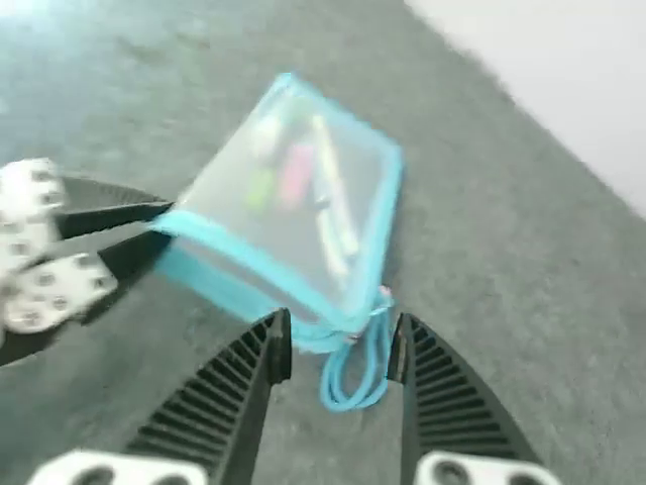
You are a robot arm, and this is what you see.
Which of the blue loop strap at (353, 377) and the surface at (529, 184) is at the front, depth-wise? the blue loop strap at (353, 377)
Which of the surface at (194, 167) and the surface at (65, 312) is at the front, depth-wise? the surface at (65, 312)
Which of the surface at (470, 456) and the surface at (598, 378) is at the front, depth-wise? the surface at (470, 456)
